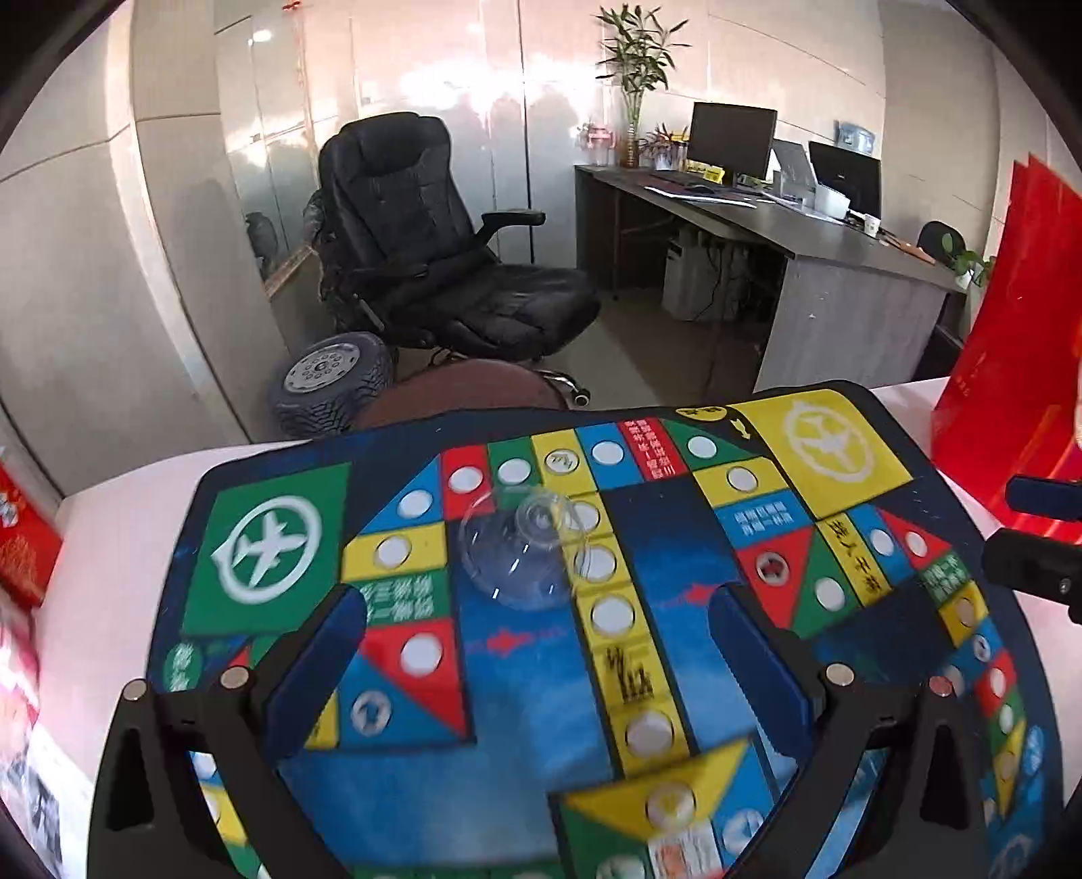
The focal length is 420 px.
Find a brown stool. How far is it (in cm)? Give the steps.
Pixel: (467, 393)
Edges: (375, 398), (546, 381)
Span in pixels = sqrt((546 - 375)**2 + (398 - 381)**2) = 172 px
Physical span ~ 26.1 cm
Depth = focal length * physical span / span in pixels = 420 * 26.1 / 172 = 63.7 cm
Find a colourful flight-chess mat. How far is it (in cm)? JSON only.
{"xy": [677, 582], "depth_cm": 19.4}
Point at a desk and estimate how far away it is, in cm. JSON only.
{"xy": [812, 251], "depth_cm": 65.0}
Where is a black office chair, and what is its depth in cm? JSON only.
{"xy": [433, 251], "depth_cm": 126.1}
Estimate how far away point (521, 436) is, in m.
0.27
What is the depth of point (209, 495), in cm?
25.7
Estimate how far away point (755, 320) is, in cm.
184.8
